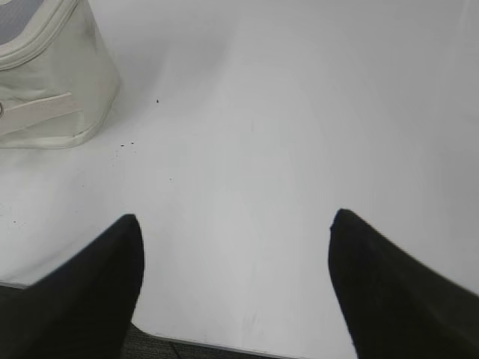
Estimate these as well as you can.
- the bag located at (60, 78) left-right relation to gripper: Left
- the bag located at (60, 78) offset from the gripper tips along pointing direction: 24.5cm
